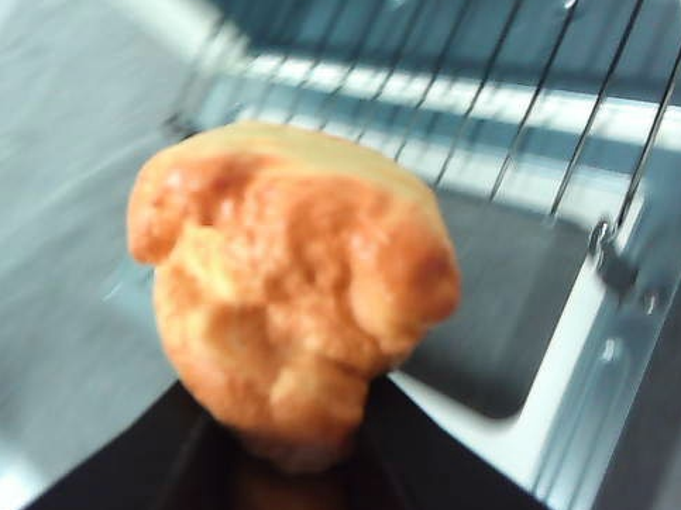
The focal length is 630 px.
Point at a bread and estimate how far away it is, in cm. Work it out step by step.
Pixel: (289, 282)
Edges: (145, 166), (398, 363)
Span in the image = sqrt((398 - 145)^2 + (363 - 166)^2) = 321 px
Actual span ≈ 4.4 cm
Distance from the camera = focal length * actual span / span in the image = 630 * 4.4 / 321 = 8.6 cm
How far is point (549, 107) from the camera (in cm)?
29.7
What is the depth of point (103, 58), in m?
0.614
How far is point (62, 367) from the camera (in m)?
0.465
